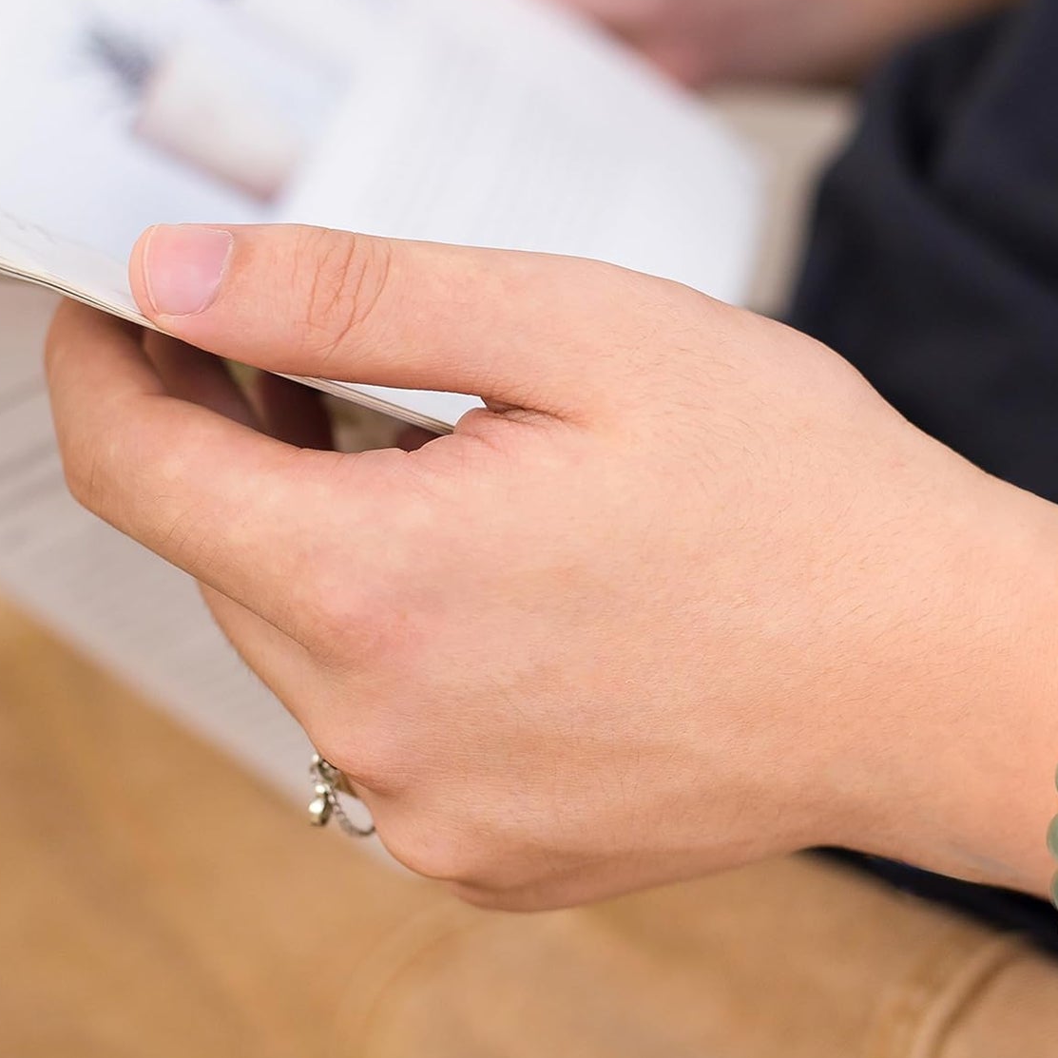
From the lens, the silver ring is about 0.287 m away.
